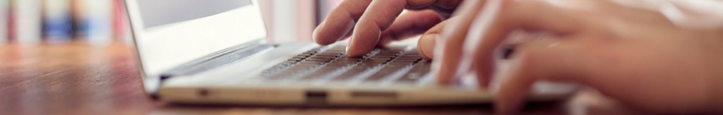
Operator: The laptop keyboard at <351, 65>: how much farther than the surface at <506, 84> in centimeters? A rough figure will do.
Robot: 15 cm
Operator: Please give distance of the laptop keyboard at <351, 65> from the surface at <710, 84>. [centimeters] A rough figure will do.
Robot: 23 cm
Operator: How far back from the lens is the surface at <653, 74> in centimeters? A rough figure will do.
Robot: 60 cm
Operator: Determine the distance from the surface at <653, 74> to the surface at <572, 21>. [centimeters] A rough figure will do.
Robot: 5 cm
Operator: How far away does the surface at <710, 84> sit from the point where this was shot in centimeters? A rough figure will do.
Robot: 60 cm
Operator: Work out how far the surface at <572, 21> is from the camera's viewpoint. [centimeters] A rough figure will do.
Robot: 62 cm
